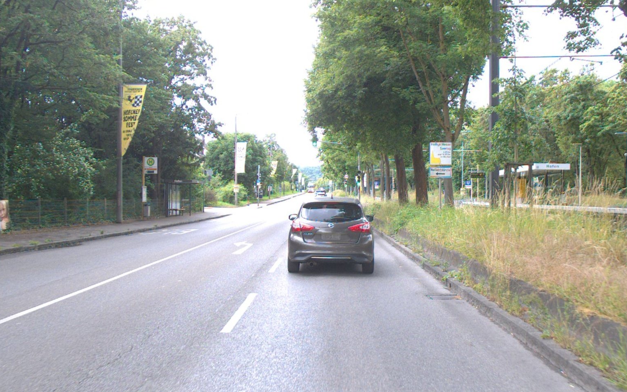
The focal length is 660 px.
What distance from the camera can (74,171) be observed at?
26181 millimetres

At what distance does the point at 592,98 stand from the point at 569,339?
45.8 metres

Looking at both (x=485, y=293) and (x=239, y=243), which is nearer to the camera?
(x=485, y=293)

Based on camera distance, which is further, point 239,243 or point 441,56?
point 441,56

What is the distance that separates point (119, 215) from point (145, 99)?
5786mm

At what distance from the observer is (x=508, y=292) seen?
8.40 m

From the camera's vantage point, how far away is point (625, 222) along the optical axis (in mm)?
10605

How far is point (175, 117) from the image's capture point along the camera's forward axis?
41597 mm

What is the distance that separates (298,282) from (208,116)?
107 feet

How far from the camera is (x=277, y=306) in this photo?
925 cm

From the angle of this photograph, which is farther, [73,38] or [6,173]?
[6,173]

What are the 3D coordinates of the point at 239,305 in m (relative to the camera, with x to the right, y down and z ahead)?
(-1.02, 1.45, 9.19)

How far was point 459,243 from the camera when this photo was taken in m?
13.6

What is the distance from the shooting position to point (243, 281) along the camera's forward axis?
1185 cm

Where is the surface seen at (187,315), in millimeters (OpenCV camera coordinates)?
(-1595, 1441, 8419)

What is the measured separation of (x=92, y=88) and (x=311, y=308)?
23.8m

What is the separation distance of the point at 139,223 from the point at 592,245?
28752mm

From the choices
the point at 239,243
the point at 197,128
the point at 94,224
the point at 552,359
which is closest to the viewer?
the point at 552,359

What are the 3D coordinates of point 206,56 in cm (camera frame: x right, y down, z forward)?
(-710, -885, 4420)

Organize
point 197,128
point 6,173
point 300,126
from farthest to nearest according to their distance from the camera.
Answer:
point 197,128, point 300,126, point 6,173

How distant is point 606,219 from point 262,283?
5.72 m

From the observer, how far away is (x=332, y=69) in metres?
25.4

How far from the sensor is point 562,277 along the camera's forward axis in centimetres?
772
